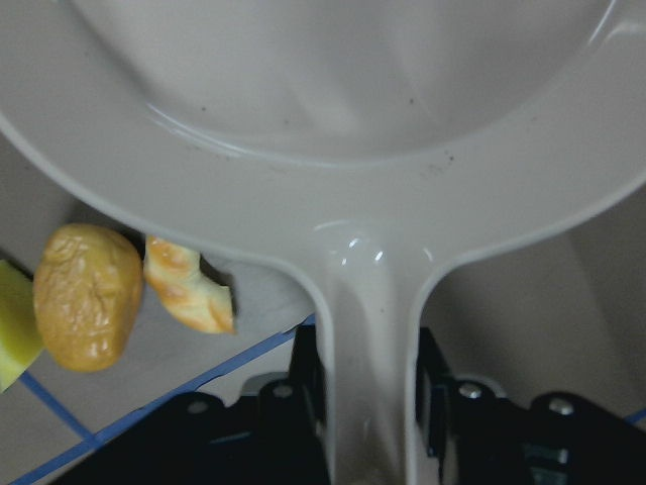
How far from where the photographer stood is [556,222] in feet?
0.454

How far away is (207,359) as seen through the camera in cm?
35.1

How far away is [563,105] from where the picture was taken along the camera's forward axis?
6.66 inches

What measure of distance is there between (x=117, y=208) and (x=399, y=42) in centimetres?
11.5

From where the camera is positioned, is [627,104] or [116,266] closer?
[627,104]

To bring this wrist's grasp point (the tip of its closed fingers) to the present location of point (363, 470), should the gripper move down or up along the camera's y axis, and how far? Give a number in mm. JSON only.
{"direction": "down", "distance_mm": 32}

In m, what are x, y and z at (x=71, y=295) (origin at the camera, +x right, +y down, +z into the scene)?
(-0.151, 0.032, 0.273)

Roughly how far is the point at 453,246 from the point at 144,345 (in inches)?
10.75

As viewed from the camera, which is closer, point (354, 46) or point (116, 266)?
point (354, 46)

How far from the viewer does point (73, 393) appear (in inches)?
13.72

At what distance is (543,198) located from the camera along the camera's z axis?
147 mm

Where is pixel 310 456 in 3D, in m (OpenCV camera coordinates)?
(-0.004, 0.037, 0.081)

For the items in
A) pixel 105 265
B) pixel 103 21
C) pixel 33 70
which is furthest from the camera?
pixel 105 265

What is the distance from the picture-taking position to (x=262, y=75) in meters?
0.175

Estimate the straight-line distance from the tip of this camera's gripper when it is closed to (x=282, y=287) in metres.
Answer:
0.185

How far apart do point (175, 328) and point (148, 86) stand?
214mm

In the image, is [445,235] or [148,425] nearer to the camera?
[148,425]

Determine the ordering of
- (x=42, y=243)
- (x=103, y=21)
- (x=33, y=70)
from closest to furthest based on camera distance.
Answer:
(x=33, y=70)
(x=103, y=21)
(x=42, y=243)

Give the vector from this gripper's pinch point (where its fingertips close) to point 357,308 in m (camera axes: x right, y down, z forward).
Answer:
(-0.004, -0.018, -0.019)

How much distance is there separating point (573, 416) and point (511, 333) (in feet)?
0.943

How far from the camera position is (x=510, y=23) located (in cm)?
17.1

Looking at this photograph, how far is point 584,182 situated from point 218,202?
114 millimetres

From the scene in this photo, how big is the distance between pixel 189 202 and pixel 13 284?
0.226 metres

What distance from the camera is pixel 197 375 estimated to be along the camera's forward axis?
35.4 cm

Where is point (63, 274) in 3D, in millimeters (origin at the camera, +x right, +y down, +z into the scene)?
(-156, 19, 274)

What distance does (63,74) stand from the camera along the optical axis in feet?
0.476

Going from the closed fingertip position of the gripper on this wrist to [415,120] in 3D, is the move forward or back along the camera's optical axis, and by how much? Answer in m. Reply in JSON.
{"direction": "forward", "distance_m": 0.025}
